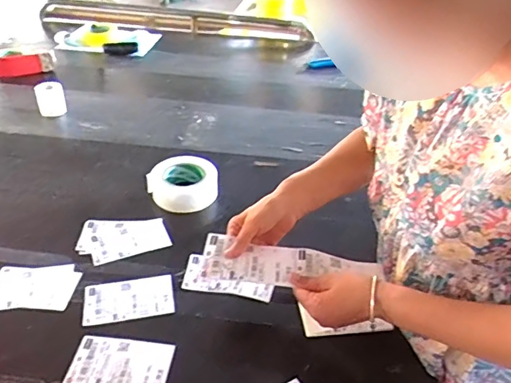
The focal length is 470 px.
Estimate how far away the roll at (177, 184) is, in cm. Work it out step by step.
Edges: (146, 184), (218, 184)
Actual size ~ 16.8 cm
Size in the image = 218 - 146 = 72 px
Depth = focal length * actual size / size in the image = 470 * 16.8 / 72 = 109.7 cm
